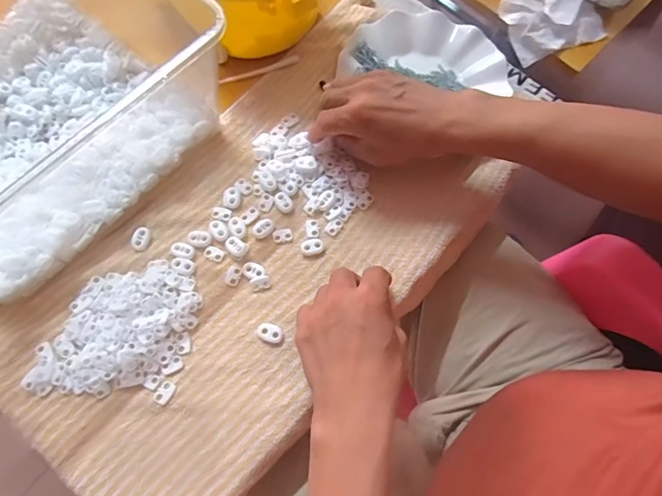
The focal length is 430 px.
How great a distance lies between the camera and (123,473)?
34.2cm

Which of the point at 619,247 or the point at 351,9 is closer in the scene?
the point at 619,247

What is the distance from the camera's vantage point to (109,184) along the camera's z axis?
392mm

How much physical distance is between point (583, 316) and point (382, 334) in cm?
29.4

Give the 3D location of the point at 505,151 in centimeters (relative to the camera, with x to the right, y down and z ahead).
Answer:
(15.1, -8.4, 37.4)

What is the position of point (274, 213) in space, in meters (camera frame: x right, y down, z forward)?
(-0.056, -0.034, 0.422)

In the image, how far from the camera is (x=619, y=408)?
305 mm

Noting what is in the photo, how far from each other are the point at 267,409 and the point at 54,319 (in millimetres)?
203

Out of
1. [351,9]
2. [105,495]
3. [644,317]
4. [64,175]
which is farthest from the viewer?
[351,9]

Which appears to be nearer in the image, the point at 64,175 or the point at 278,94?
the point at 64,175

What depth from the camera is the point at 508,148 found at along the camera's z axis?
0.371 metres

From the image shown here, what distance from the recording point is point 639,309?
43.3cm

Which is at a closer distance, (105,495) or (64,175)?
(105,495)

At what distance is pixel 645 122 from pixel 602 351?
247mm

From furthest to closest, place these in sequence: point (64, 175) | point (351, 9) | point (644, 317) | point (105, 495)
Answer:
point (351, 9)
point (644, 317)
point (64, 175)
point (105, 495)

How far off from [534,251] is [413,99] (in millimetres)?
692

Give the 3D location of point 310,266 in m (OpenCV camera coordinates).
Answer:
(-0.020, 0.017, 0.407)

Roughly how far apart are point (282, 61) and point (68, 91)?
226 millimetres

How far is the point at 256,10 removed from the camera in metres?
0.402

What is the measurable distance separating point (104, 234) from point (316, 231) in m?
0.200

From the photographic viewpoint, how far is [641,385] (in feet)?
1.092

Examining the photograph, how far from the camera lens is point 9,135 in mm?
421

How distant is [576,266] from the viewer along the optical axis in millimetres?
450
